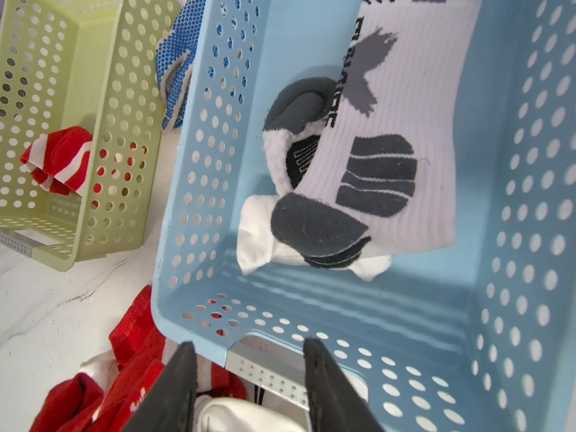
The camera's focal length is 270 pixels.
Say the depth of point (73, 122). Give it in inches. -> Somewhere near 12.9 inches.
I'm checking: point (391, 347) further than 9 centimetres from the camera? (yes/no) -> Yes
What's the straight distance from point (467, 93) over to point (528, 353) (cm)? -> Close to 15.6 centimetres.
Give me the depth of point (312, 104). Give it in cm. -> Roughly 21.1 centimetres from the viewpoint.
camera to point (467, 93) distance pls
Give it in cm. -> Point (467, 93) sits about 20.9 centimetres away.
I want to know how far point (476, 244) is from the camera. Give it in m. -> Maybe 0.206 metres.
